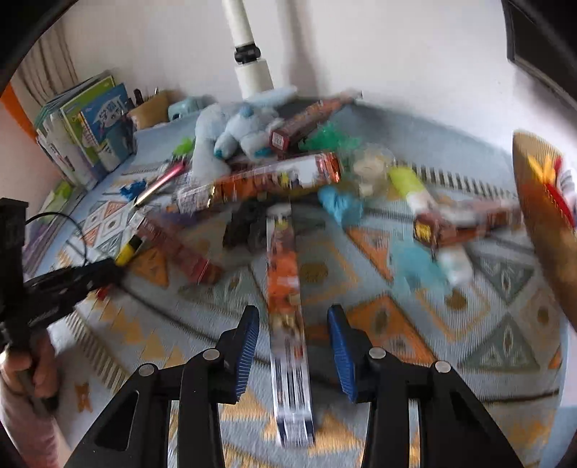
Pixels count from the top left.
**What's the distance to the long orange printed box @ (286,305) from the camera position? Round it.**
0.12 meters.

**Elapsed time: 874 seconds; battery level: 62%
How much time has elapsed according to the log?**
874 seconds.

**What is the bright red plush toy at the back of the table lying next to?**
The plush toy is pale blue-grey, not red.

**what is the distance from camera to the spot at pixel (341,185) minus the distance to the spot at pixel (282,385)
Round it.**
0.09 meters.

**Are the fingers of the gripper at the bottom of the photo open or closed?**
Open.

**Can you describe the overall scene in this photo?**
A table with a patterned surface is cluttered with wrapped bars, pens, a plush toy and other small items. Black gripper fingers reach in from the bottom, and a hand and another black device are at the left edge. Some books stand at the back left, and part of a tan bowl-like container shows on the right.

